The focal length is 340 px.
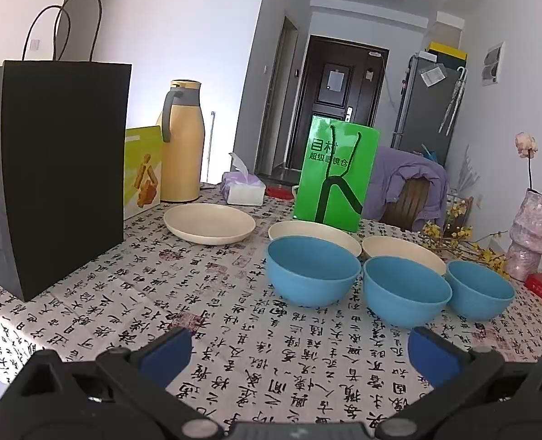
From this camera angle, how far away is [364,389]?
1.205ft

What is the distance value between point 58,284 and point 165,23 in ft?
11.245

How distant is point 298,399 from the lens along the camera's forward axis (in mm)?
344

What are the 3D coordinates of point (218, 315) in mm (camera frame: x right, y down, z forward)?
(-77, 136, 472)

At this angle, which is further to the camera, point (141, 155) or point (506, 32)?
point (506, 32)

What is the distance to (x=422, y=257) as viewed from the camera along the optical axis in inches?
30.10

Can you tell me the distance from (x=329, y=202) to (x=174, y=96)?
0.492 meters

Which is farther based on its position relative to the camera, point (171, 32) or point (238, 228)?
point (171, 32)

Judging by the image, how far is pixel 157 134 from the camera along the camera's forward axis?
78.4cm

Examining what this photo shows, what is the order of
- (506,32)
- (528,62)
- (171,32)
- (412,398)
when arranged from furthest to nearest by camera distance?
(171,32) → (506,32) → (528,62) → (412,398)

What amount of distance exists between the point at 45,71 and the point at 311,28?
5370 millimetres

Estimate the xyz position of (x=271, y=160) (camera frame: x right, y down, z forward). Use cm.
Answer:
(0.0, -85.0, 482.1)

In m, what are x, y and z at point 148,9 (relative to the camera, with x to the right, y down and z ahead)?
(-1.372, -2.292, 2.998)

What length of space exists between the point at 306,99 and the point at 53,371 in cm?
555.0

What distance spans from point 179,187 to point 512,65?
2278 mm

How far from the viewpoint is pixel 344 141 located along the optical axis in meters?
0.834

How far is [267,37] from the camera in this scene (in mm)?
3244

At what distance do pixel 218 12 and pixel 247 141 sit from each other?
1.432 m

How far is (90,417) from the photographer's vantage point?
0.055 metres

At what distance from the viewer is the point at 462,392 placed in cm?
6.4

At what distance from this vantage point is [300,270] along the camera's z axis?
0.588 m

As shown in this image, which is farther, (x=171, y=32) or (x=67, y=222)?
(x=171, y=32)

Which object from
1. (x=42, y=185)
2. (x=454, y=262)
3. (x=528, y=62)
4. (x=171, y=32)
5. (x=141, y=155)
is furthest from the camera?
(x=171, y=32)
